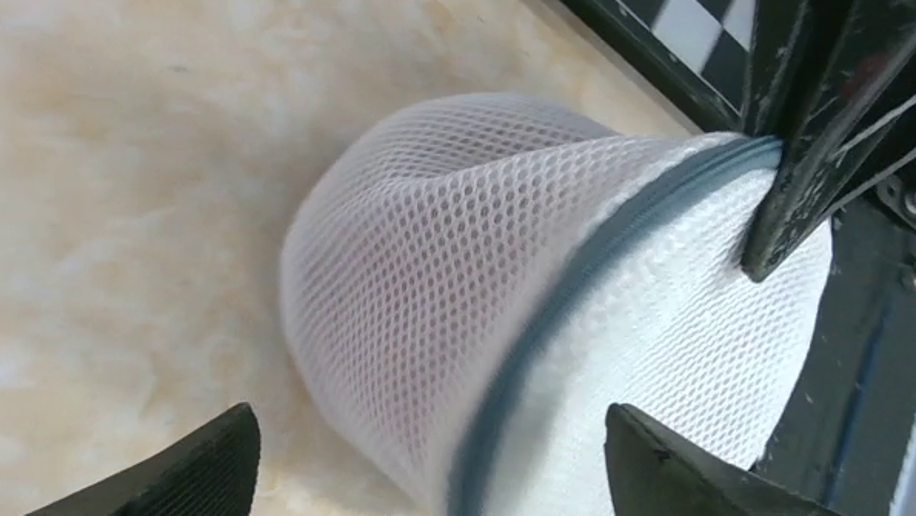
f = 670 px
Teleop check — nudging the hand 20 centimeters forward, would it still be short of the checkerboard at column 692, row 3?

yes

What's the sideways correction so the jaws line up with the checkerboard at column 692, row 3, in cm? Answer in a sentence.

Seen from the wrist camera, the checkerboard at column 692, row 3 is offset from the fingertips by 14.0 centimeters to the right.

